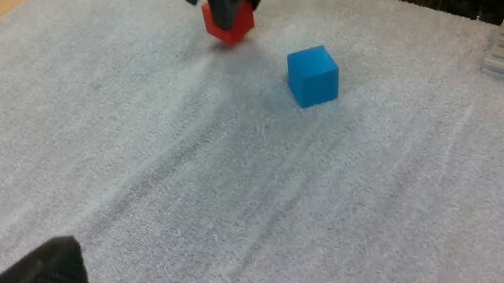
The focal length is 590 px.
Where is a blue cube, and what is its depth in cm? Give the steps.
Pixel: (314, 76)
Edges: (306, 49), (321, 103)
Size in the image = sqrt((321 - 306)^2 + (103 - 49)^2) = 56 px
True size ≈ 5.7 cm
Depth = focal length * true size / size in the image = 590 * 5.7 / 56 = 60.1 cm
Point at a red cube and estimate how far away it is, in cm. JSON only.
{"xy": [244, 18], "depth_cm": 63.1}
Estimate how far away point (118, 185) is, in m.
0.53
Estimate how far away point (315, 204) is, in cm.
50.7
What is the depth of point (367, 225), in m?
0.49
